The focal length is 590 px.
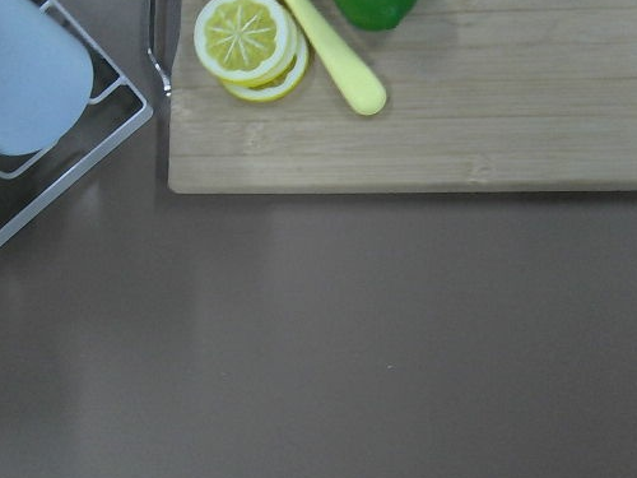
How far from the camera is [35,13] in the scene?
26.7 cm

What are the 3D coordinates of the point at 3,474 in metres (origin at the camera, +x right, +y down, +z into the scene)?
(-0.194, 0.145, 0.351)

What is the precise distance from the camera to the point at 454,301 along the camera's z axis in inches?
14.03

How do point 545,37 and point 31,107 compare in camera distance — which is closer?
point 31,107

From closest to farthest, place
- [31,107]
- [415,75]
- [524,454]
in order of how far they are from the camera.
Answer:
[31,107], [524,454], [415,75]

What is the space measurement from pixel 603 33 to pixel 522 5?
0.050 m

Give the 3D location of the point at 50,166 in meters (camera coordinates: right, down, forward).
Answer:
(-0.176, -0.048, 0.381)

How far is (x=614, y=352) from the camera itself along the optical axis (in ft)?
1.141

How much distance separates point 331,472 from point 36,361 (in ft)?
0.640

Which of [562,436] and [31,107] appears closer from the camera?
[31,107]

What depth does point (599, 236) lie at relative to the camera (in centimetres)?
35.9

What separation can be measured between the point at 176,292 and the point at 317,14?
191 mm

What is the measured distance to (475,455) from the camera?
0.341m

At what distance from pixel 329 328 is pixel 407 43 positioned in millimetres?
180

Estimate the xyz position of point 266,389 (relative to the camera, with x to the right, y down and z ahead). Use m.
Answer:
(-0.031, 0.090, 0.352)

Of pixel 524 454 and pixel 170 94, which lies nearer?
pixel 524 454

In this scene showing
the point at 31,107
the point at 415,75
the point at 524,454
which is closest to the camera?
the point at 31,107

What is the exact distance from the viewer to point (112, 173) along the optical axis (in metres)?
0.380

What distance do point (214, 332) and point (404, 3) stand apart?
0.221m

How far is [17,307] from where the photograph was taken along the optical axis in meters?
0.368

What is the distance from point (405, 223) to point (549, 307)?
0.096 metres

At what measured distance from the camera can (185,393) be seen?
0.354 metres

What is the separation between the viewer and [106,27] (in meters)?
0.397
